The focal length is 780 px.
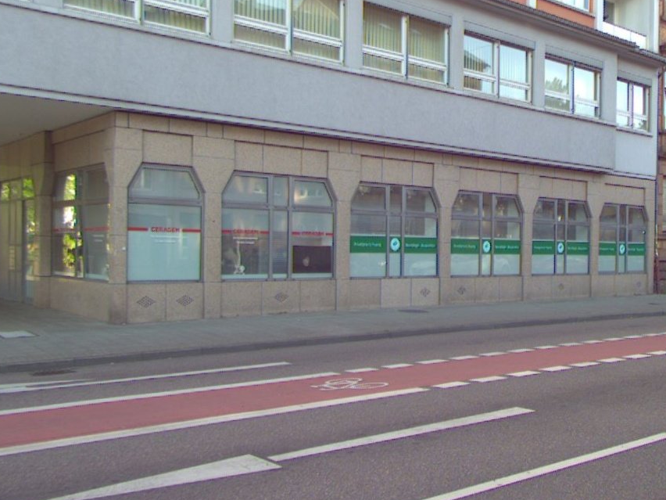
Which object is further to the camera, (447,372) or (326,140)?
(326,140)

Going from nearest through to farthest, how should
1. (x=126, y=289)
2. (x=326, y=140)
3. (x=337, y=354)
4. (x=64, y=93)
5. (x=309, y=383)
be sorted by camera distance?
(x=309, y=383) < (x=337, y=354) < (x=64, y=93) < (x=126, y=289) < (x=326, y=140)

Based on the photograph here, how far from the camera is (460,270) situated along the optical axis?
21.0m

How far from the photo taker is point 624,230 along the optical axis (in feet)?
86.6

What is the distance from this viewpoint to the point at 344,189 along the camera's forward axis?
18492 millimetres

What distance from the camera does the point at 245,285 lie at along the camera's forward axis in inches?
670

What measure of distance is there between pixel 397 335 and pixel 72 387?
277 inches

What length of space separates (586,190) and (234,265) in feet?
40.5

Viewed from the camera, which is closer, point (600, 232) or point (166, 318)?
point (166, 318)

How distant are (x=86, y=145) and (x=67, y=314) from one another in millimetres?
3371

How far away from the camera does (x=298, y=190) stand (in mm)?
17905

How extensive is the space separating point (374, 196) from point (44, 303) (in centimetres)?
819

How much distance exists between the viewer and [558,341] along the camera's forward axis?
13.6m

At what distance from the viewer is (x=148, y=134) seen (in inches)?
619

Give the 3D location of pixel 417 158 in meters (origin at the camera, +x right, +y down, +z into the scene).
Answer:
(2.20, -2.26, 19.84)

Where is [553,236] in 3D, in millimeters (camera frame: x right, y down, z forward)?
(6775, -390, 23311)

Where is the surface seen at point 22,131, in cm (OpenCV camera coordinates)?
(-725, -266, 1904)

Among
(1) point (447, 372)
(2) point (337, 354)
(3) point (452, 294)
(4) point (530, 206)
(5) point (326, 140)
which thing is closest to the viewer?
(1) point (447, 372)

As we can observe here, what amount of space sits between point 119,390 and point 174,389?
2.01 ft

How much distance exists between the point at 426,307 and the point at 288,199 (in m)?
4.27

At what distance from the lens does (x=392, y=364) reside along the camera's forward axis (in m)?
11.1

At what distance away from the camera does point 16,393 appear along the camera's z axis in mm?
9168

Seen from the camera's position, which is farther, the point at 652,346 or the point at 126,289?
the point at 126,289
